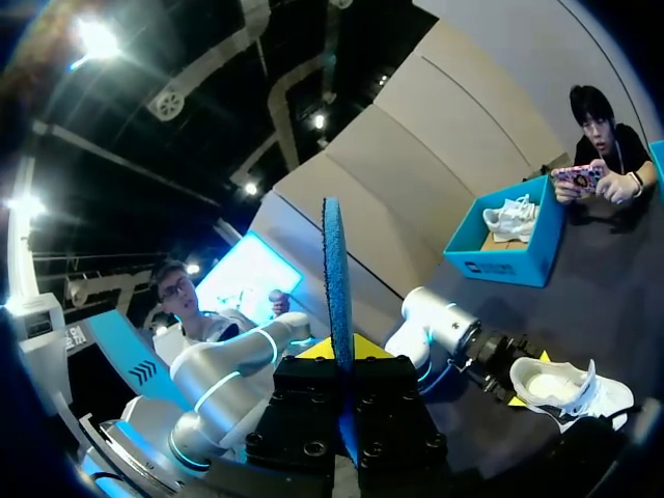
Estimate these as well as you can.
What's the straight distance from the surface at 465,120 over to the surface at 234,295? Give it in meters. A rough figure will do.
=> 2.69 meters
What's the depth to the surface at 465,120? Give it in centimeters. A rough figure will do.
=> 165 centimeters
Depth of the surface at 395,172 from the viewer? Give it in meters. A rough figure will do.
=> 2.11 meters
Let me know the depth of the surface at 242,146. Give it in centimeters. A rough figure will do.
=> 424 centimeters
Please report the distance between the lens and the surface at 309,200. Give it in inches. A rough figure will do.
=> 72 inches
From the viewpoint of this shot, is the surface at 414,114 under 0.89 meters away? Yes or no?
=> no
